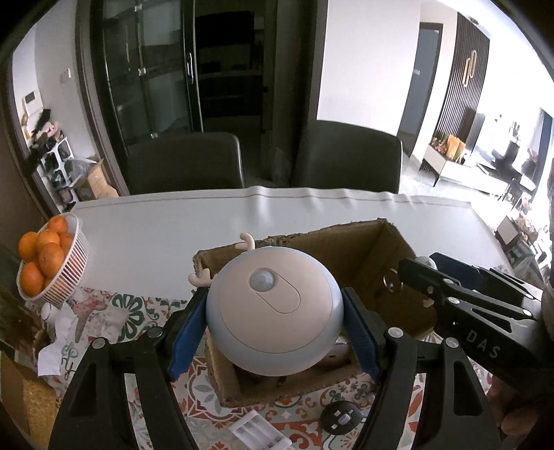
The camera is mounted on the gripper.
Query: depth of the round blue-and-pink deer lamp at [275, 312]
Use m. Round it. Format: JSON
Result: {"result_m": 0.09}
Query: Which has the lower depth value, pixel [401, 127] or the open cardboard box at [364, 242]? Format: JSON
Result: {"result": "open cardboard box at [364, 242]"}
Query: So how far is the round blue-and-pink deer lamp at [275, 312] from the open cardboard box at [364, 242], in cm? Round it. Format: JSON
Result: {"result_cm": 21}
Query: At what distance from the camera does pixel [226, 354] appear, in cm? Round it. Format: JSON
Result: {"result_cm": 9}
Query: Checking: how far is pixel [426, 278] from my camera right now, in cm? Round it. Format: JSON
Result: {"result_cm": 11}
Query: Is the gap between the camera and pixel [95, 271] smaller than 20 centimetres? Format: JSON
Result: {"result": false}
